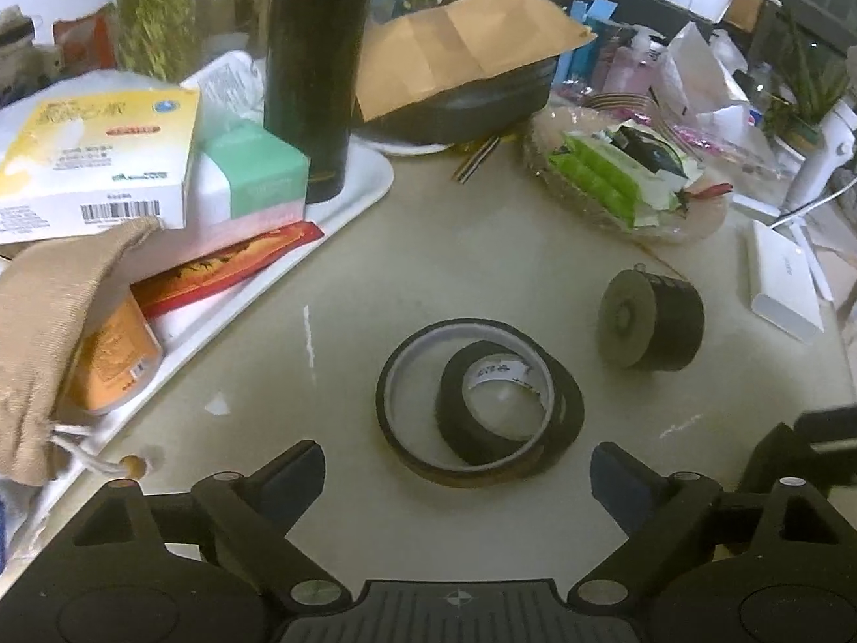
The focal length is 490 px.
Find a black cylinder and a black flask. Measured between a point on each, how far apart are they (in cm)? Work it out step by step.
Black cylinder: at (652, 328), depth ≈ 24.6 cm
Black flask: at (322, 53), depth ≈ 25.9 cm
Offset in the image plane ≈ 25.7 cm
Depth offset = 25.9 - 24.6 = 1.3 cm
Total distance = √(offset in the image plane² + depth offset²) = √(25.7² + 1.3²) = 25.7 cm
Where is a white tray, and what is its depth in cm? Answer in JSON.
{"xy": [358, 197], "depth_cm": 32.4}
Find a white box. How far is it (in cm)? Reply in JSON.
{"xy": [785, 288], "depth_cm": 36.7}
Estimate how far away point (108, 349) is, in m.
0.165
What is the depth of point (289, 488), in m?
0.114
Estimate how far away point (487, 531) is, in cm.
20.4
